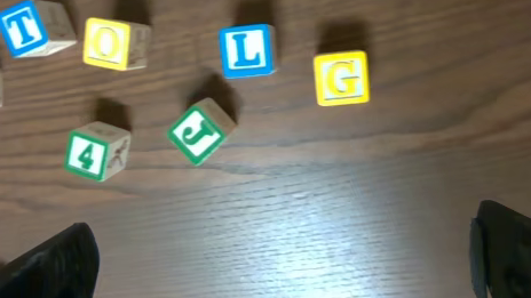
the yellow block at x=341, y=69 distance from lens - 0.216 metres.
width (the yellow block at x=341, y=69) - 0.030 metres.
